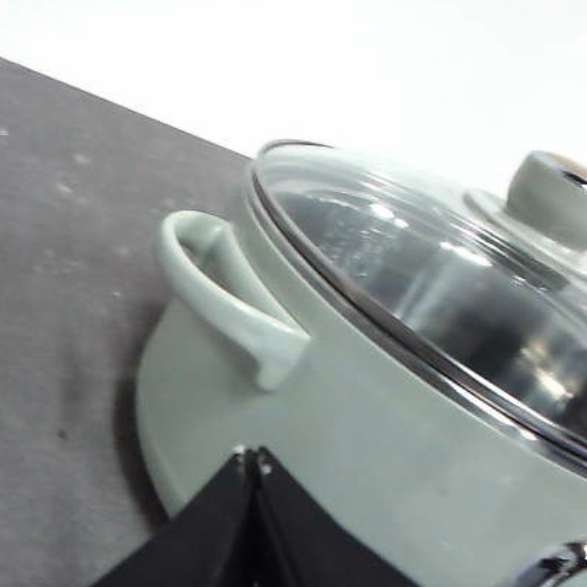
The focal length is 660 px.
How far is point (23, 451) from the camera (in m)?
0.274
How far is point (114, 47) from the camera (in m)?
0.692
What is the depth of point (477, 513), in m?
0.189
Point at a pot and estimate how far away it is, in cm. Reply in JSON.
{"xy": [423, 339], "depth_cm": 19.0}
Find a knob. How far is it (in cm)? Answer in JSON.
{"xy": [555, 196], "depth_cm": 25.1}
